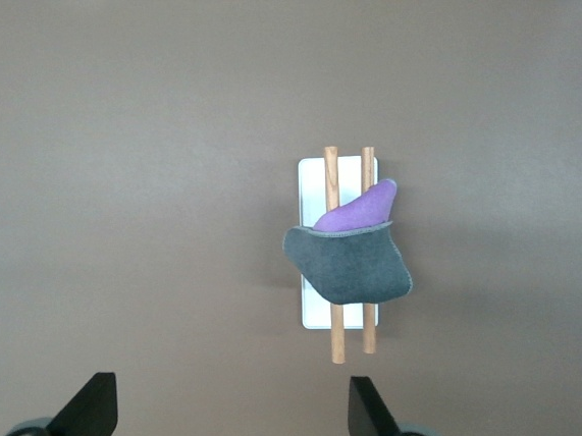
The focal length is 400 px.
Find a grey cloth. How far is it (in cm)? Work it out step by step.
Pixel: (356, 265)
Edge pixels: (296, 266), (402, 261)
Apparent size = √((402 − 296)² + (266 − 261)²) = 106 px
True size ≈ 12.4 cm
Depth = focal length × true size ÷ apparent size = 400 × 12.4 ÷ 106 = 46.8 cm
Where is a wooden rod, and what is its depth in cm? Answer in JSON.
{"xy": [329, 152], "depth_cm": 41.9}
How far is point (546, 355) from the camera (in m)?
0.55
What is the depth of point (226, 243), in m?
0.57
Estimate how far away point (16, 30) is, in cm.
56.7
